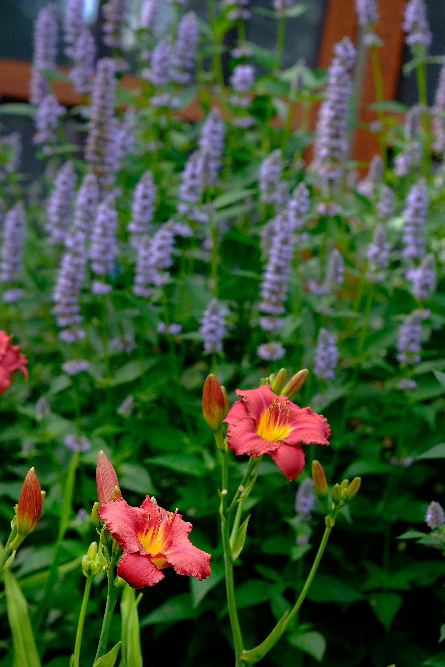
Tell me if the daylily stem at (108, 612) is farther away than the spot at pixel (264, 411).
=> no
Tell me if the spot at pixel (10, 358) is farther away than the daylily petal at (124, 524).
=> yes
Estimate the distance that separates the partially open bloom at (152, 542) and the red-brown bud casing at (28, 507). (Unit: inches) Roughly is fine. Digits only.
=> 4
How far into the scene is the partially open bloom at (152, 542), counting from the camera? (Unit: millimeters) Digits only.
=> 679
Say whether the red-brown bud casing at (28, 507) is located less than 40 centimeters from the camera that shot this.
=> no
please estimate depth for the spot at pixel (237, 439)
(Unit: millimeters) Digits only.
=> 719
